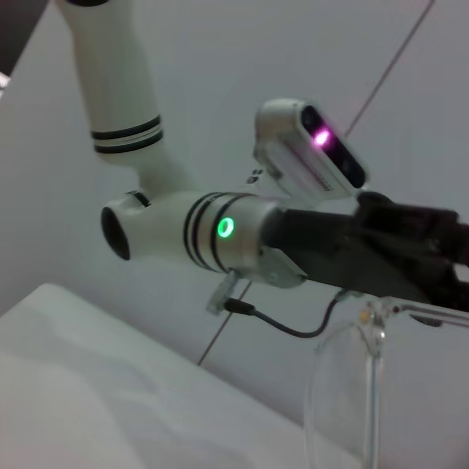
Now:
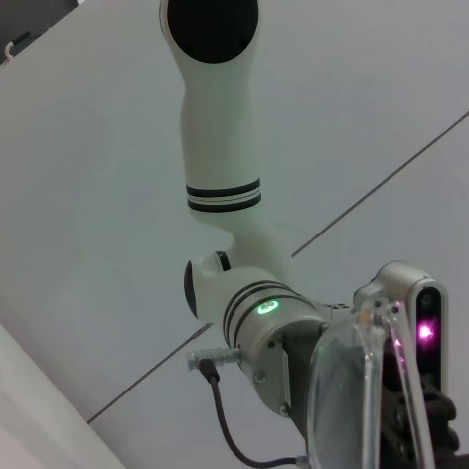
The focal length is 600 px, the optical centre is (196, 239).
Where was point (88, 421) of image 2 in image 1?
[198, 364]
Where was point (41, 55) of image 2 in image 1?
[36, 51]
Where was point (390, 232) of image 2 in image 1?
[426, 93]
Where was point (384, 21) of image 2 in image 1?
out of view
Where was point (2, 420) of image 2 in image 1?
[112, 386]
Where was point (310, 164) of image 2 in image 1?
[322, 56]
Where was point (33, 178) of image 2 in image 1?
[72, 167]
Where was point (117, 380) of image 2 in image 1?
[211, 319]
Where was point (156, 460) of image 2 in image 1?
[271, 378]
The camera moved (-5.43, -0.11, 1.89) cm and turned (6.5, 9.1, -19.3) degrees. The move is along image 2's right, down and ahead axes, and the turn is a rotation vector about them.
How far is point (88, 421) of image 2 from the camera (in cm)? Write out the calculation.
Same point in image 1: (198, 364)
Lens distortion: small
Without the rotation = (198, 364) rotated by (-6.5, -9.1, 19.3) degrees = (47, 416)
Parallax in x = 47 - 88 = -41 px
Pixels from centre = 47 - 196 = -149 px
Depth = (focal length × move right - pixels from centre × move ahead) / parallax = (600 × (-5.43) - (-149) × 1.89) / (-41) = (-3258 - (-281.61)) / (-41) = -2976.39 / (-41) = 72.6 cm
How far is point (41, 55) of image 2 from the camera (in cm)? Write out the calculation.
Same point in image 1: (36, 51)
Lens distortion: small
Without the rotation = (36, 51) rotated by (-6.5, -9.1, 19.3) degrees = (0, 57)
Parallax in x = 0 - 41 = -41 px
Pixels from centre = 0 - 196 = -196 px
Depth = (focal length × move right - pixels from centre × move ahead) / parallax = (600 × (-5.43) - (-196) × 1.89) / (-41) = (-3258 - (-370.44)) / (-41) = -2887.56 / (-41) = 70.4 cm
